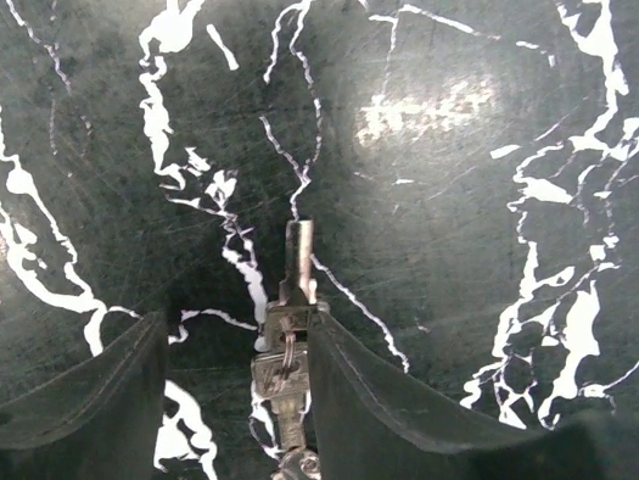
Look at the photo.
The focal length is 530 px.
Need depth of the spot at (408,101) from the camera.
133 mm
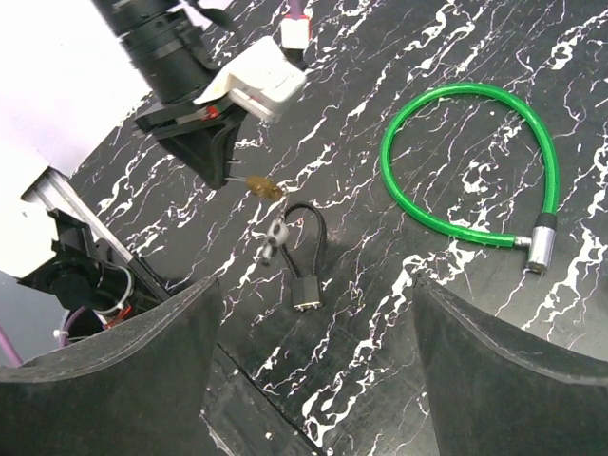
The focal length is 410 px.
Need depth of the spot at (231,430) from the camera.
435 mm
